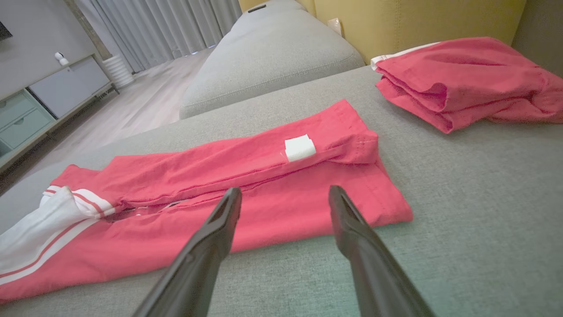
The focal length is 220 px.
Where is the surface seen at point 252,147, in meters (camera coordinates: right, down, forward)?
(-0.032, -0.031, 0.240)

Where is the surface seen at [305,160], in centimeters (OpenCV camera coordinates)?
(2.0, -1.4, 18.9)

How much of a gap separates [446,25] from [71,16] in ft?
13.118

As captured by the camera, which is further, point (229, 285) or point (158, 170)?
point (158, 170)

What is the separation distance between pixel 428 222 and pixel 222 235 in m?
0.149

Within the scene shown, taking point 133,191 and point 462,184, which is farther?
point 133,191

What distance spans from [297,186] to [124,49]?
4.470 metres

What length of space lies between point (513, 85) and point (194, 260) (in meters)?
0.275

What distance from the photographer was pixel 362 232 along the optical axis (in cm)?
8.0

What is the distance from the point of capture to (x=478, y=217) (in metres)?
0.147

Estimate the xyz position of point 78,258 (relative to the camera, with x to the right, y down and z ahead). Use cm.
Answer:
(-18.7, 7.6, 19.1)

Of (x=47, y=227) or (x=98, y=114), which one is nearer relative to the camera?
(x=47, y=227)

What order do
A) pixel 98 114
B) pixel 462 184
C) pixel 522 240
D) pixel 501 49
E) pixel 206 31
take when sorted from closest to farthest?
pixel 522 240 → pixel 462 184 → pixel 501 49 → pixel 98 114 → pixel 206 31

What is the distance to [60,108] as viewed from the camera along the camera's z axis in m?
1.914

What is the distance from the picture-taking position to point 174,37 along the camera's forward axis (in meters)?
3.247

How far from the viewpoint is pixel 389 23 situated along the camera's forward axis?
466mm

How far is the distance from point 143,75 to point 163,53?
53.4cm

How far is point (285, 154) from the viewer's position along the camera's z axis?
0.196 metres

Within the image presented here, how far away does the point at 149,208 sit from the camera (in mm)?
224

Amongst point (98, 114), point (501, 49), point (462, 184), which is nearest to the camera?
point (462, 184)

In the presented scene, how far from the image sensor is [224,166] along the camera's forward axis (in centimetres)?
23.6

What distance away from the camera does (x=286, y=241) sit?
17.0cm

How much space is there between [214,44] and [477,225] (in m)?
3.972
